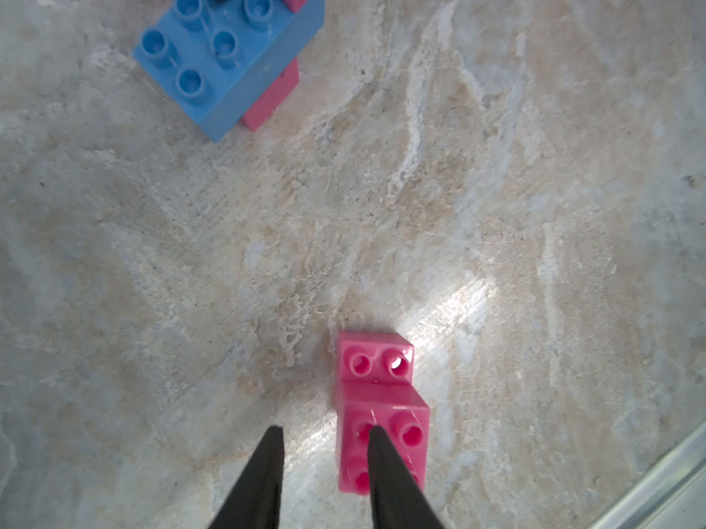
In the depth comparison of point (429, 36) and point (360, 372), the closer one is point (360, 372).
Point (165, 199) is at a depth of 13.1 cm.
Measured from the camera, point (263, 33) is 9.8 cm away.
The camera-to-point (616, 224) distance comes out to 16.3 cm.
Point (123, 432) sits 12.8 cm from the camera.
